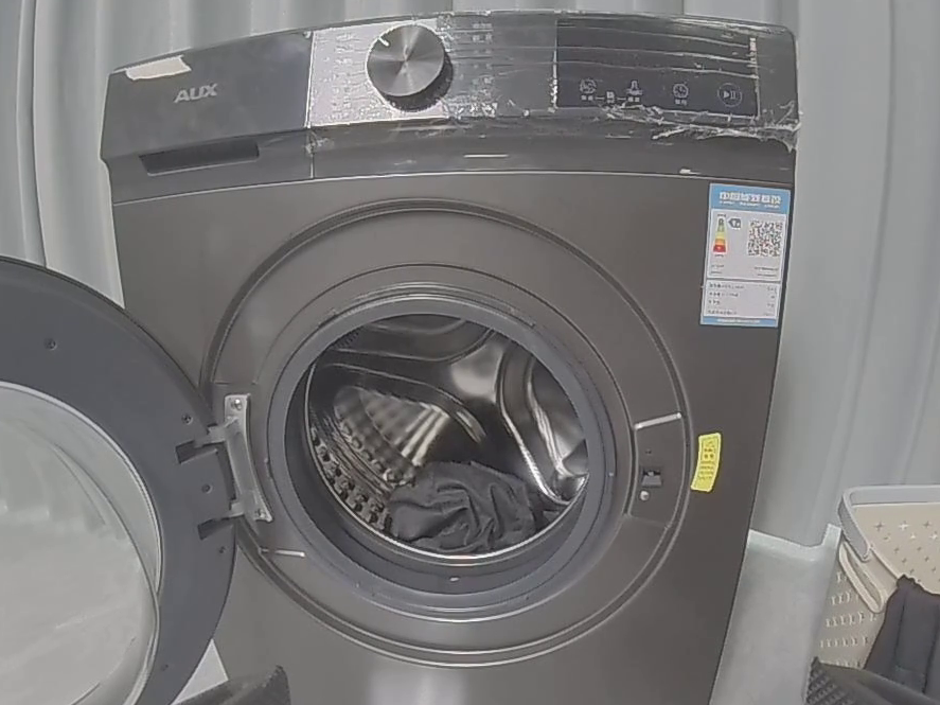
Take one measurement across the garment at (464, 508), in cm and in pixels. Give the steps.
True size ≈ 17.4 cm
Endpoints: (387, 508), (532, 508)
Apparent size = 532 - 387 = 145 px
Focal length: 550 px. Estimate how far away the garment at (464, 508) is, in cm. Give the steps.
Distance = focal length · true size / apparent size = 550 · 17.4 / 145 = 66.0 cm
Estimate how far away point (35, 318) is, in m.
0.310
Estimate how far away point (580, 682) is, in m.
0.562
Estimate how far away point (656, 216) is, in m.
0.403
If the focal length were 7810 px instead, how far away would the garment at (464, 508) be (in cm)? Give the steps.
Distance = focal length · true size / apparent size = 7810 · 17.4 / 145 = 937.2 cm
